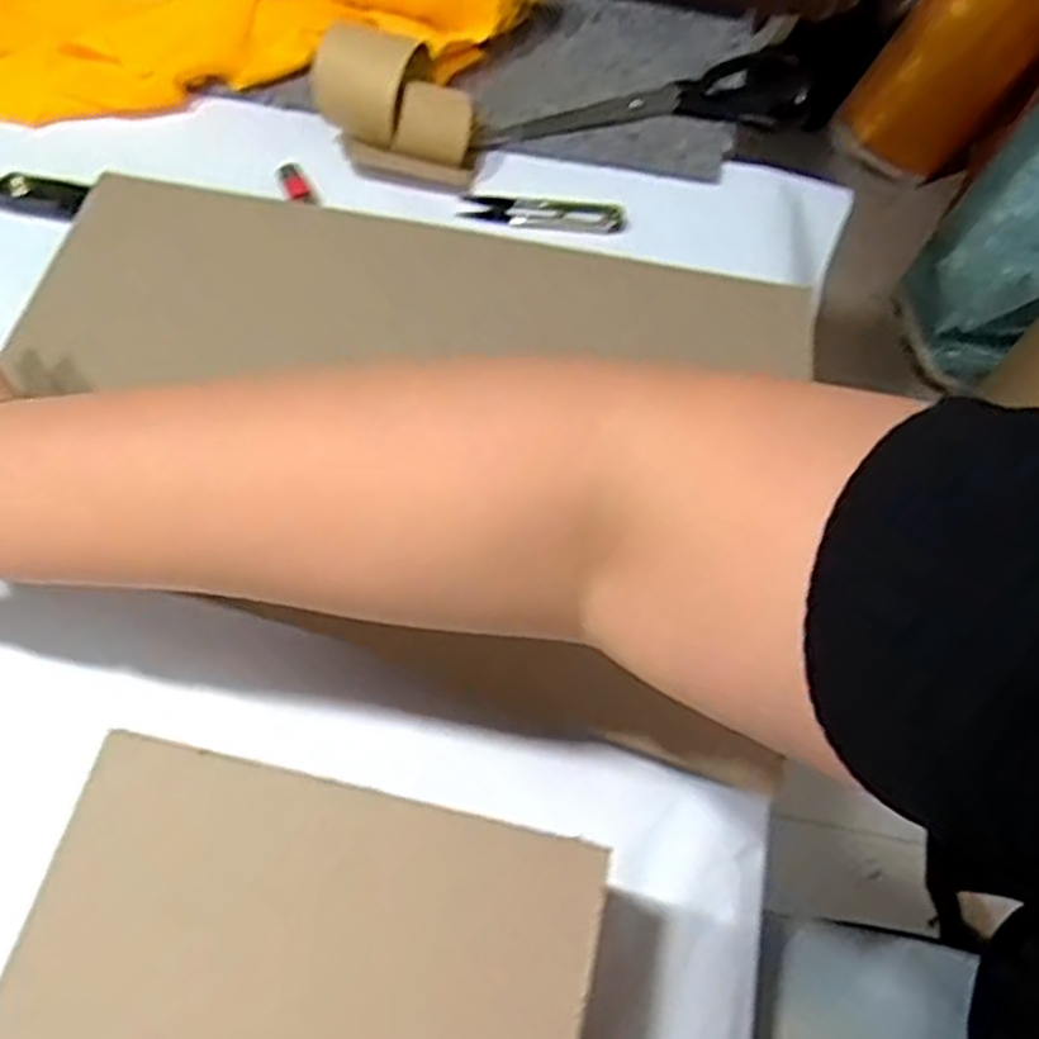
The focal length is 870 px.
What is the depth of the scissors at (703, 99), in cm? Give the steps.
Edges: (479, 147), (797, 58)
Physical size parallel to the image plane ~ 22.1 cm
Apparent size = sqrt((797 - 479)**2 + (147 - 58)**2) = 330 px
Depth = focal length * physical size / apparent size = 870 * 22.1 / 330 = 58.3 cm
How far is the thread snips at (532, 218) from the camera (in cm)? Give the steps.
Edges: (461, 208), (626, 221)
Physical size parallel to the image plane ~ 10.3 cm
Apparent size = sqrt((626 - 461)**2 + (221 - 208)**2) = 166 px
Depth = focal length * physical size / apparent size = 870 * 10.3 / 166 = 54.0 cm
